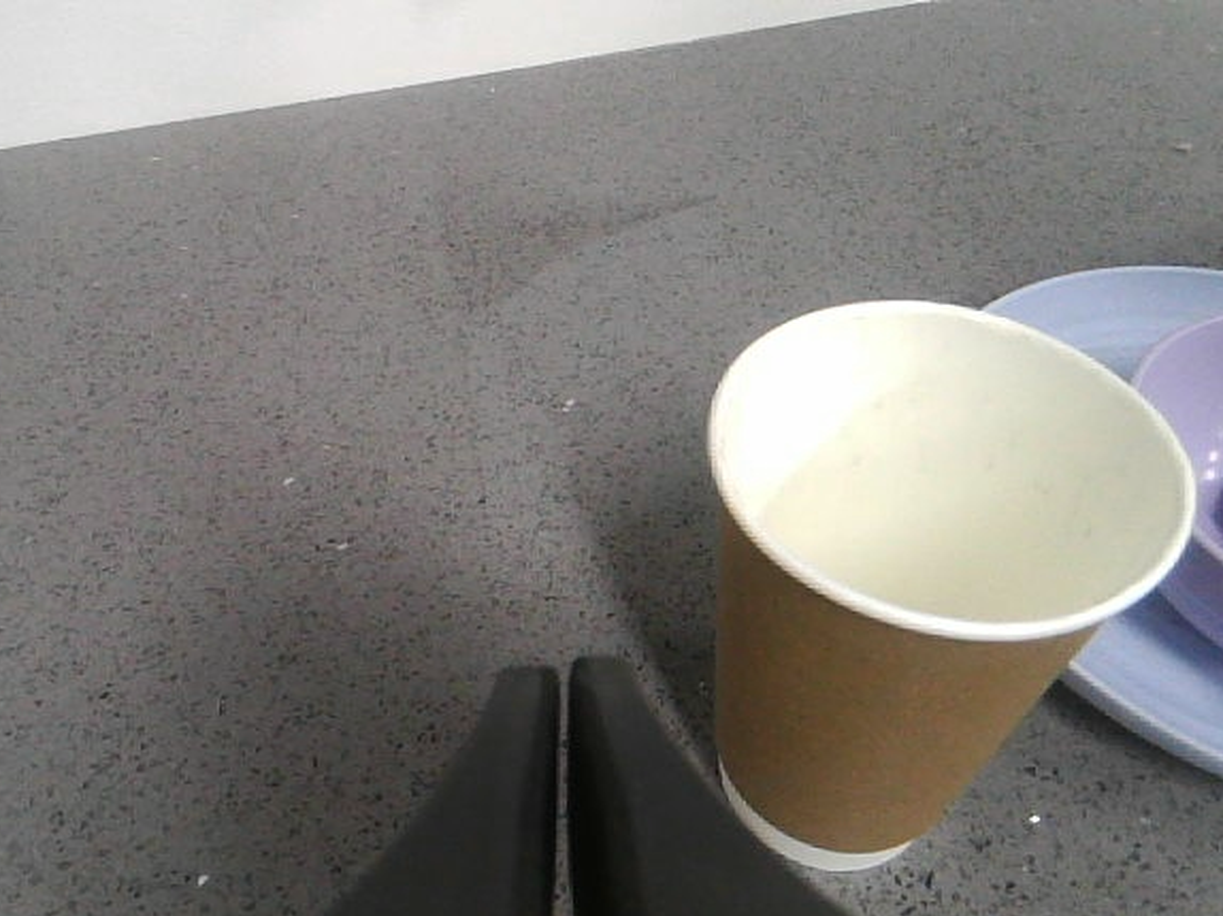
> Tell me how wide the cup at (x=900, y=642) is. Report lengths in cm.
8.2 cm, roughly.
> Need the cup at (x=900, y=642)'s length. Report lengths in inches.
Around 4.6 in, longest side.
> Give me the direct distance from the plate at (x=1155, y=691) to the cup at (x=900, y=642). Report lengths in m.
Roughly 0.166 m.
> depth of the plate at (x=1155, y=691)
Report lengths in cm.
Close to 30.0 cm.
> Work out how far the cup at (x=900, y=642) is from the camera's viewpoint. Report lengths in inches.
I'd say 7.1 in.
